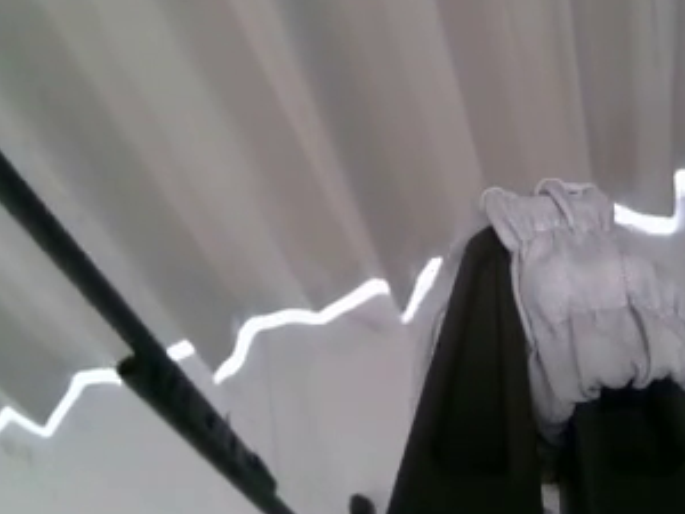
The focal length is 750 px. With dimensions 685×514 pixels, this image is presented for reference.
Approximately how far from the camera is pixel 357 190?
54.30 inches

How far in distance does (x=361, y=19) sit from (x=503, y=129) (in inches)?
13.44

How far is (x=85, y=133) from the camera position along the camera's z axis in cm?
123.7

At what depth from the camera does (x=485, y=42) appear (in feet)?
3.932

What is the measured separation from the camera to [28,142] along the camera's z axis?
1214mm

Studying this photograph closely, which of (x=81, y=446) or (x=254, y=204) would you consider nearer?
(x=254, y=204)

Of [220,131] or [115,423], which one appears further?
[115,423]

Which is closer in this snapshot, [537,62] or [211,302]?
[537,62]

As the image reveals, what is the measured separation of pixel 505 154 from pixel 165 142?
600 millimetres

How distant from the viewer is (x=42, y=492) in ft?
5.058

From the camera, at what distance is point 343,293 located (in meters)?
1.587

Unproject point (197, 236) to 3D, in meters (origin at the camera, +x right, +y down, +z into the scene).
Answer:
(-0.258, -0.038, 1.438)

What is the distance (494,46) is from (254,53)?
385 millimetres

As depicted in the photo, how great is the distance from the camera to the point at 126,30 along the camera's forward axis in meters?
1.130

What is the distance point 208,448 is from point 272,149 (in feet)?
2.198

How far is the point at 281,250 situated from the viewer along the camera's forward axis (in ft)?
4.860

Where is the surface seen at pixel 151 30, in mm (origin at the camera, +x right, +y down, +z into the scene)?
(-268, -328, 1133)

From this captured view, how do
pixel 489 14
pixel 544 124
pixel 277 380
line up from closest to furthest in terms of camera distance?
pixel 489 14, pixel 544 124, pixel 277 380

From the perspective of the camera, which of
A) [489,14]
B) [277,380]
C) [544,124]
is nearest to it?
[489,14]

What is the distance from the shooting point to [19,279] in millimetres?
1448

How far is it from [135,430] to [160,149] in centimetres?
60.7

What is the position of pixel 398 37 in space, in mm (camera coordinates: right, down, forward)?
(94, -349, 1183)

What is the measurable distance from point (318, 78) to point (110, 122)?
1.085 feet
